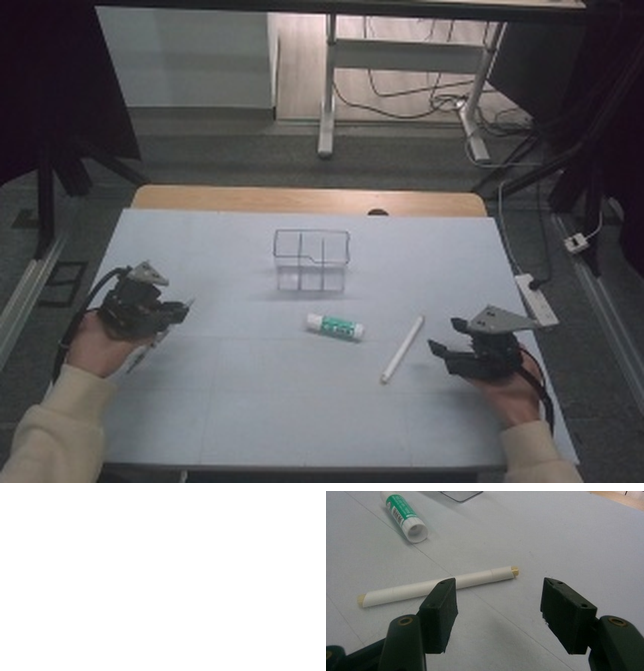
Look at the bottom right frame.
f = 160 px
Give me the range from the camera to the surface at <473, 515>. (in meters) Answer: Roughly 0.232m from the viewpoint.
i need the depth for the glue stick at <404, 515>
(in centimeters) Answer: The glue stick at <404, 515> sits about 18.3cm away.
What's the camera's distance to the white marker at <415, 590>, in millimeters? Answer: It's 145mm away.
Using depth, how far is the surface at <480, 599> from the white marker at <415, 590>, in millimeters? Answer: About 59mm, straight-line.
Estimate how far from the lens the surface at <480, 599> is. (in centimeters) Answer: It's 15.5cm away.
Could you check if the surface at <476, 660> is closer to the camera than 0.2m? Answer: yes
